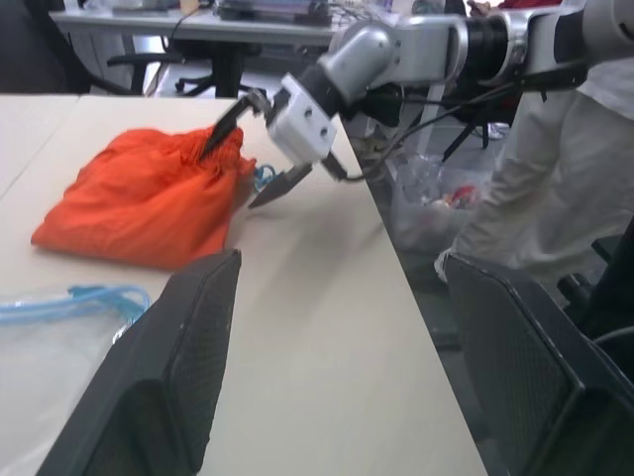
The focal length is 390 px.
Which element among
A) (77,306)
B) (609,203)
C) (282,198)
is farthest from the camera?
(609,203)

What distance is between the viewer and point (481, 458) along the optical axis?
0.25 metres

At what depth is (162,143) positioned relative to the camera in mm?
433

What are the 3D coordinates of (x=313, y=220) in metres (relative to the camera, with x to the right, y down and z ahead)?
(-0.004, -0.020, 0.416)

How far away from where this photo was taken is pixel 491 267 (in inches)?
3.31

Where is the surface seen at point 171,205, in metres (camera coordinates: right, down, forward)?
(-0.131, -0.031, 0.351)

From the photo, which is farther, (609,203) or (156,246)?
(609,203)

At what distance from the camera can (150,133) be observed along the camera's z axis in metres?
0.46

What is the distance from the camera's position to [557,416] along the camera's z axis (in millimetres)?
60

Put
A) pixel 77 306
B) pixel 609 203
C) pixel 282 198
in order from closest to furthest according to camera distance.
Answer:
pixel 77 306
pixel 282 198
pixel 609 203

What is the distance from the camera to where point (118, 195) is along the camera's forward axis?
36.5 cm

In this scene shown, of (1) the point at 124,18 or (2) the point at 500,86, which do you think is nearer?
(2) the point at 500,86

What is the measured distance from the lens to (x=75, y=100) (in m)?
0.63

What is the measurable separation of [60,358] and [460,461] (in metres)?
0.28

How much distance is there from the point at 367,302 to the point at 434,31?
247mm

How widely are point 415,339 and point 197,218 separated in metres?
0.22

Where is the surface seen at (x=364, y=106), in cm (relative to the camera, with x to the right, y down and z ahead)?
(4.4, -12.6, 36.8)

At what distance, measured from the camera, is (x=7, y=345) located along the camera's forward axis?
28.1 cm

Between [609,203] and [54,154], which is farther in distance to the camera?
[609,203]

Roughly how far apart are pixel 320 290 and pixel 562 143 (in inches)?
32.80

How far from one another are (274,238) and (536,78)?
0.29 metres

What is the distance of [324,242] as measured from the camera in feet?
1.29

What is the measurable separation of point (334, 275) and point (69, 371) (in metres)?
0.22
